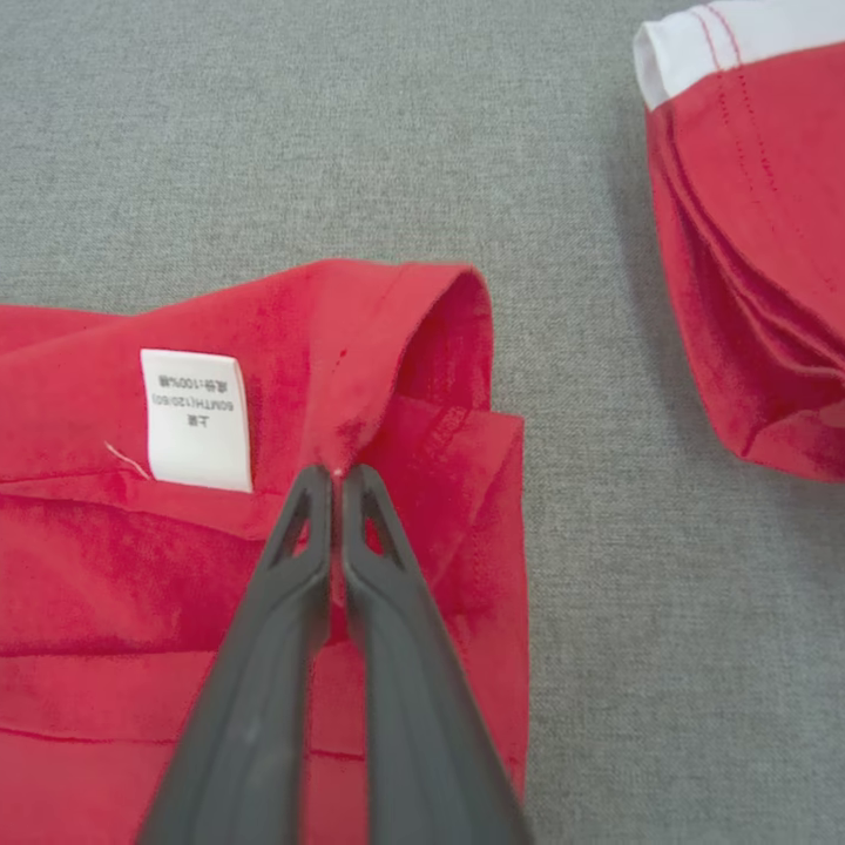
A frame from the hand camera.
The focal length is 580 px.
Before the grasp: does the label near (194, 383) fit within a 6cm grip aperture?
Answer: Yes.
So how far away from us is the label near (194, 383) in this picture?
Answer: Approximately 0.14m.
